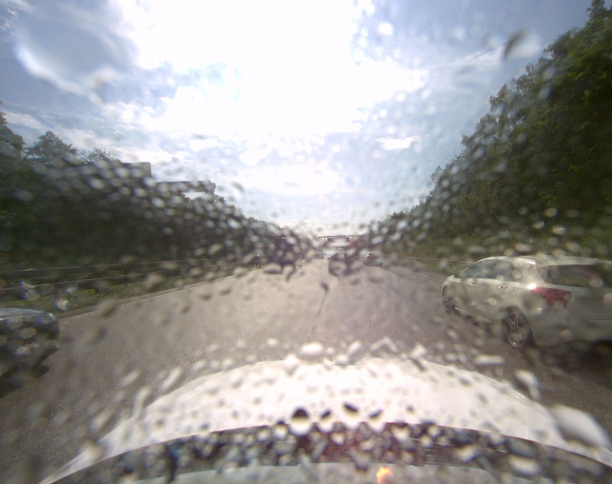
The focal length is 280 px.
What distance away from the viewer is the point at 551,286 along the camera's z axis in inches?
133

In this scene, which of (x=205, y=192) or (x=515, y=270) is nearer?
(x=515, y=270)

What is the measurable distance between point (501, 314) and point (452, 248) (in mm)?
28641

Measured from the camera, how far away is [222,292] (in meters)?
11.1

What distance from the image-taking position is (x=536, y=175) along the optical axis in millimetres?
19886

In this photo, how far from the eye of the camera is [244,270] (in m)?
23.0

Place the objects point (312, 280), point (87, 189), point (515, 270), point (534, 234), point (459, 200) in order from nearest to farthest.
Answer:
point (515, 270) < point (312, 280) < point (534, 234) < point (87, 189) < point (459, 200)

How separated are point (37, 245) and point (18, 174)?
1020cm

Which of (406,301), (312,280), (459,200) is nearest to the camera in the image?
(406,301)

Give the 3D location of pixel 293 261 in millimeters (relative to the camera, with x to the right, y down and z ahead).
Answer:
(-844, 1609, 23172)

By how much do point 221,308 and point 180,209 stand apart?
63.7 meters

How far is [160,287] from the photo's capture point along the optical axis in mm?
12584

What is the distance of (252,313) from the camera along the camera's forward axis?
7272 millimetres

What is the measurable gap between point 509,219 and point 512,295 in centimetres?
2603

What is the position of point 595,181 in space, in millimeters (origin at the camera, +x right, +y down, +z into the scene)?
(16473, -3419, 14530)

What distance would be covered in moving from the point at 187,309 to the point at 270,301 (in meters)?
2.26

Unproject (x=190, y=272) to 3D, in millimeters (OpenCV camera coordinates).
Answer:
(-6007, 1625, 15838)

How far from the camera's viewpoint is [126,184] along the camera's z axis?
2211 cm

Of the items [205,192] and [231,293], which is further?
[205,192]

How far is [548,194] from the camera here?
18598mm

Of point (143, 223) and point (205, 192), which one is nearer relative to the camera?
point (205, 192)

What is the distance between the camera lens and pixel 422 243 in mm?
50204

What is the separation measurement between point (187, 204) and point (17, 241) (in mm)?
36087
